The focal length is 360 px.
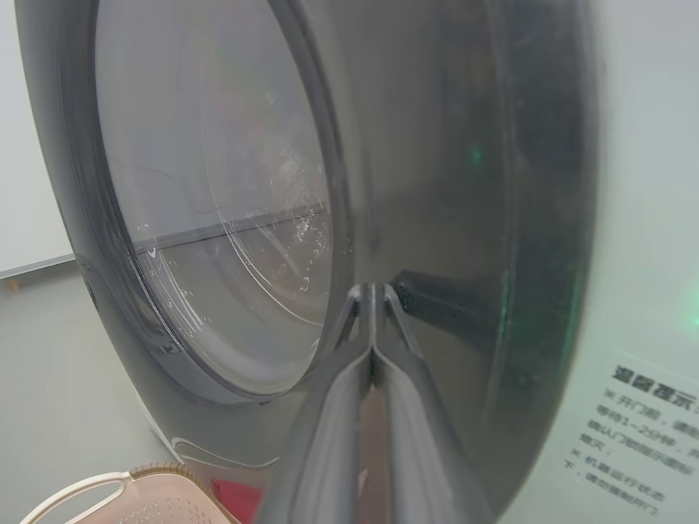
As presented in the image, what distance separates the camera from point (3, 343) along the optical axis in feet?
2.66

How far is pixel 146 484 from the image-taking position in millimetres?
361

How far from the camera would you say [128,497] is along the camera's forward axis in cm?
35.1

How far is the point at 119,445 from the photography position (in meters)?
0.57

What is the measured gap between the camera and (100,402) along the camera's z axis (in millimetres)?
660

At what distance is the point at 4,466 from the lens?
0.52 metres

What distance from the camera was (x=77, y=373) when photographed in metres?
0.73
